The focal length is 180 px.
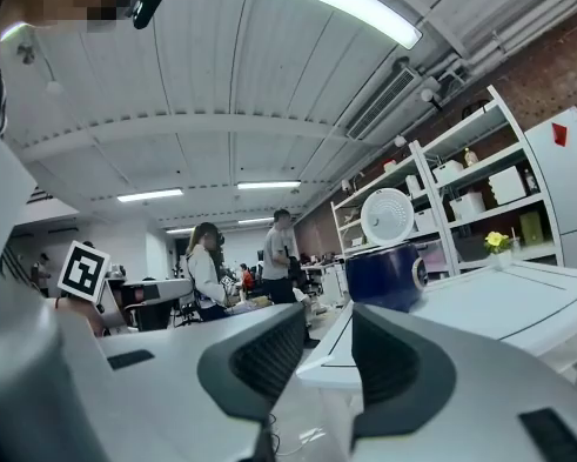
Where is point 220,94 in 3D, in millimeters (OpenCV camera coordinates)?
(-809, -1459, 1630)

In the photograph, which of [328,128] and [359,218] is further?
[359,218]

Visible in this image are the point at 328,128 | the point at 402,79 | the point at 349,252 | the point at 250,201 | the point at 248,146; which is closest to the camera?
the point at 402,79

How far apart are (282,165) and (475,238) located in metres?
3.21

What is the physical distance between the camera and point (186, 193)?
3.74 meters

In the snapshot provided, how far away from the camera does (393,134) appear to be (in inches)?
83.97

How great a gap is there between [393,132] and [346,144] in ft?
3.01

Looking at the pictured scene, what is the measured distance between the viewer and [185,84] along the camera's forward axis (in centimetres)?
140.0

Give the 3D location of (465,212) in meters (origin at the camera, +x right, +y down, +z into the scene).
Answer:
(1.634, -0.155, 1.144)

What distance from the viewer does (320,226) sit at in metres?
5.25

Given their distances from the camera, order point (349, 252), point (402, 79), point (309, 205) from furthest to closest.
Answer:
point (309, 205), point (349, 252), point (402, 79)

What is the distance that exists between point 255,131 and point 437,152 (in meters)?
2.21

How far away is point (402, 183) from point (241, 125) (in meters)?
2.42

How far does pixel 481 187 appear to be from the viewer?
122.5 centimetres

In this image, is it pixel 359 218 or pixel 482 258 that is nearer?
pixel 482 258

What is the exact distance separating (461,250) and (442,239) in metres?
0.22

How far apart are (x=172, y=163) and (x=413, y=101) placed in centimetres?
361.5

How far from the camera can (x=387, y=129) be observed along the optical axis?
2.02 metres

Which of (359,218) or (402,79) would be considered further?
(359,218)

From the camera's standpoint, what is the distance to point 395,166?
1765mm

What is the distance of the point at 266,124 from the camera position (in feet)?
6.75

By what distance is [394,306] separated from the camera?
470mm

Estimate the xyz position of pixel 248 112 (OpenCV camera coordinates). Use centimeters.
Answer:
(-54.6, -145.0, 195.6)
